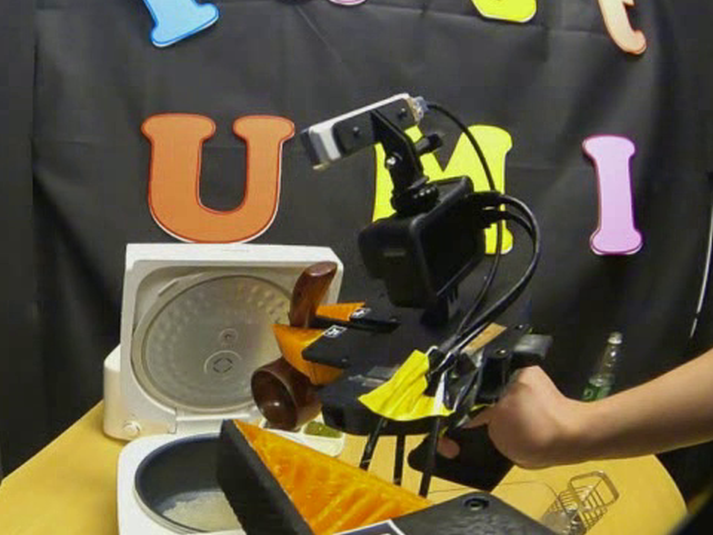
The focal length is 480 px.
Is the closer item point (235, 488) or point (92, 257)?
point (235, 488)

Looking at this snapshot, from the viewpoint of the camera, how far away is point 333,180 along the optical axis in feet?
3.113

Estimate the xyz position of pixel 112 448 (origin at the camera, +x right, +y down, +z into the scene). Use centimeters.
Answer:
(-33.1, 32.0, 59.9)

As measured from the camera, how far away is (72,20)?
0.768 m

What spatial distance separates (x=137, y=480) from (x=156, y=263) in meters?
0.245

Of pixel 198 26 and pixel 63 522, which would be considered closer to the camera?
pixel 63 522

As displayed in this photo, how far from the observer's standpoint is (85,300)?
34.34 inches

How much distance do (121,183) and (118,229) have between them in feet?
0.359

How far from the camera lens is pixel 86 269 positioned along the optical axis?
34.00 inches

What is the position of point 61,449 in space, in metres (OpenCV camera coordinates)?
(-0.392, 0.322, 0.553)

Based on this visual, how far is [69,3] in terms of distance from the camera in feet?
2.487

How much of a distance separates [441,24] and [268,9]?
1.282 ft

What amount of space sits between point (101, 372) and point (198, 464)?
555mm

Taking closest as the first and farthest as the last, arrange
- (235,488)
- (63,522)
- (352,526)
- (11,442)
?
(352,526) < (235,488) < (63,522) < (11,442)

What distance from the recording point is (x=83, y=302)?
2.858 feet

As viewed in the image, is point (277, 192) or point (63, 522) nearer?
point (63, 522)

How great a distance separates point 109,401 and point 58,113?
685 millimetres

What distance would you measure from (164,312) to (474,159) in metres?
0.774

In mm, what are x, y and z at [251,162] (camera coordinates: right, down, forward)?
(-203, -236, 910)

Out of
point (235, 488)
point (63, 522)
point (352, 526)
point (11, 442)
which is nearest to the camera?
point (352, 526)

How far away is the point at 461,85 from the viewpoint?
0.951m

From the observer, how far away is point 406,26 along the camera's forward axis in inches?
36.42

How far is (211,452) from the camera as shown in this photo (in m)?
0.501
